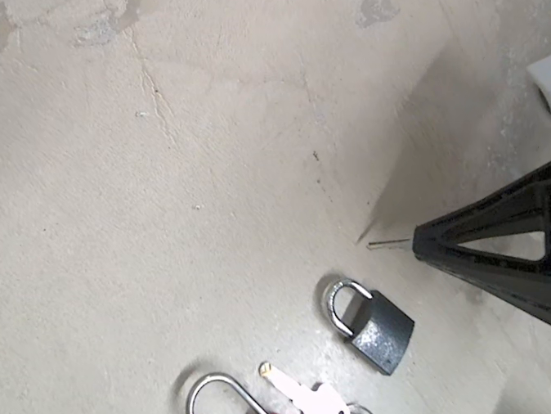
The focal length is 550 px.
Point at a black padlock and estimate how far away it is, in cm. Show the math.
Position in the image: (379, 335)
Edge pixels: (348, 344), (387, 299)
Size in pixels = √((387 − 348)² + (344 − 299)²) = 60 px
Actual size ≈ 3.1 cm
Distance from the camera = focal length × actual size ÷ size in pixels = 550 × 3.1 ÷ 60 = 28.4 cm
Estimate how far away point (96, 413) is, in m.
0.252
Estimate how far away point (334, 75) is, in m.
0.327
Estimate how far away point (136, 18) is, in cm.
29.7
